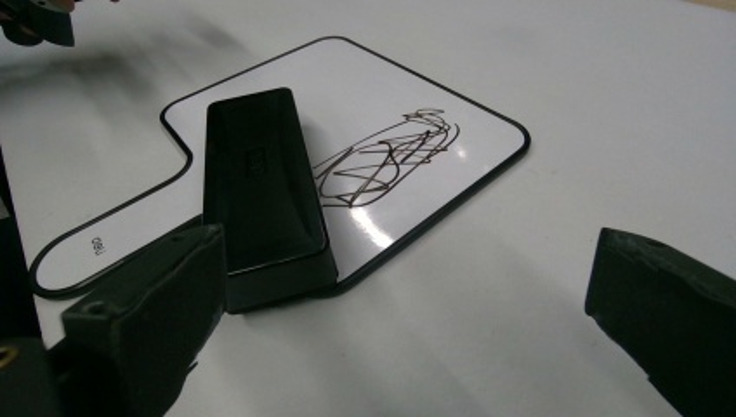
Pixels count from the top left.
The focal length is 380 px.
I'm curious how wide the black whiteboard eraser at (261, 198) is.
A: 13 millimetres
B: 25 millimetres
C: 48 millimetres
C
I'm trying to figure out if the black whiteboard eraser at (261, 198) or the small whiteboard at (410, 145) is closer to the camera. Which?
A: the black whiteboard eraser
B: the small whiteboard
A
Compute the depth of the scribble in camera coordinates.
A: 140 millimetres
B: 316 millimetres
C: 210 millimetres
C
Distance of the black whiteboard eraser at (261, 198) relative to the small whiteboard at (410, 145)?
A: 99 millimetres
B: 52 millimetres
A
